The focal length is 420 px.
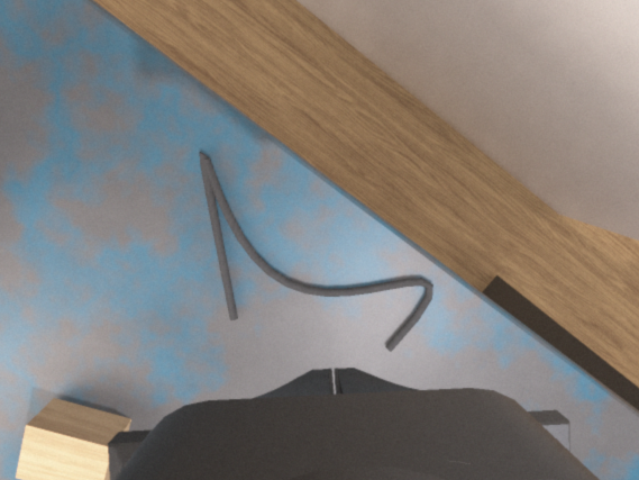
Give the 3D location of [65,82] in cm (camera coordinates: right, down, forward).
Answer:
(-15.9, -9.9, 26.4)

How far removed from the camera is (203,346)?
0.307 metres

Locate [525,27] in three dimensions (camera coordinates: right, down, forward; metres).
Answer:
(0.226, -0.233, 0.453)

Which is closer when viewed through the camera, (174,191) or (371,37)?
(174,191)

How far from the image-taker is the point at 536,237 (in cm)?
118.4

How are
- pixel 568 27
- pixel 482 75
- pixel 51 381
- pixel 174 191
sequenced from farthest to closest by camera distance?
pixel 482 75 → pixel 568 27 → pixel 51 381 → pixel 174 191

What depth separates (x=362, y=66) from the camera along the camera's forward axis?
1079 mm

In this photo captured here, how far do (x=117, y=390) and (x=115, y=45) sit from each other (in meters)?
0.239

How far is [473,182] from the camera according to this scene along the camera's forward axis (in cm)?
114.8

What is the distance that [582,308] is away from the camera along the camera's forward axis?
123.4cm

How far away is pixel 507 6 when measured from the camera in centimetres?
44.0

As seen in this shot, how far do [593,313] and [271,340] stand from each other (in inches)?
49.94

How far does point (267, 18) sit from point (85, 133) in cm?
92.4

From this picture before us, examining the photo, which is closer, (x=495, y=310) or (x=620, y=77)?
(x=495, y=310)

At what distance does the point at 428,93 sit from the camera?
3.202 feet

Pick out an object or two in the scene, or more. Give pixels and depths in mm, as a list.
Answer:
- block [70,447]: 293 mm

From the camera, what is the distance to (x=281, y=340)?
0.305m

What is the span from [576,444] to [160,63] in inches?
15.97
